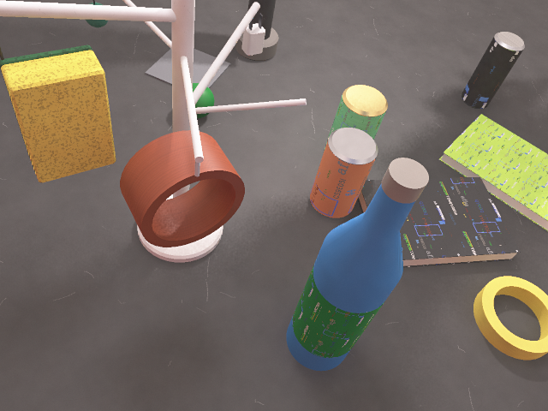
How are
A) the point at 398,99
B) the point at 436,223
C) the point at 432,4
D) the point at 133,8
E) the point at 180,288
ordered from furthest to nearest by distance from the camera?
the point at 432,4 > the point at 398,99 > the point at 436,223 > the point at 180,288 > the point at 133,8

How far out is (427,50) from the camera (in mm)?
1023

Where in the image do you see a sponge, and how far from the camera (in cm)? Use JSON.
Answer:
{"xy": [62, 110], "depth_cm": 38.9}

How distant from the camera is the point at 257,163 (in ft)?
2.474

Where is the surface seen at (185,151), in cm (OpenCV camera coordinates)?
(-7.0, -4.2, 39.1)

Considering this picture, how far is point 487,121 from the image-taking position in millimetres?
879

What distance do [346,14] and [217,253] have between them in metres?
0.668

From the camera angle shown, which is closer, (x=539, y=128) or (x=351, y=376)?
(x=351, y=376)

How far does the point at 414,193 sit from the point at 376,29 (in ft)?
2.578

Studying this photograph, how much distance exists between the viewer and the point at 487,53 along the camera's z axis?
2.806ft

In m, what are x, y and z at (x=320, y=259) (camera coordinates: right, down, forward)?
(0.042, 0.049, 0.447)

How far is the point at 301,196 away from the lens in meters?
0.728

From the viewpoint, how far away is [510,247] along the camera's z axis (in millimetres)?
701

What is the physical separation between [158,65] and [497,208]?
1.992 ft

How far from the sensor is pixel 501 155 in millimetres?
827

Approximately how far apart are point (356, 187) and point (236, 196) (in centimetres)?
26.8

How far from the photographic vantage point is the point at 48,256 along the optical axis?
0.606 metres

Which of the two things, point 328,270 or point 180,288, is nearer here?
point 328,270
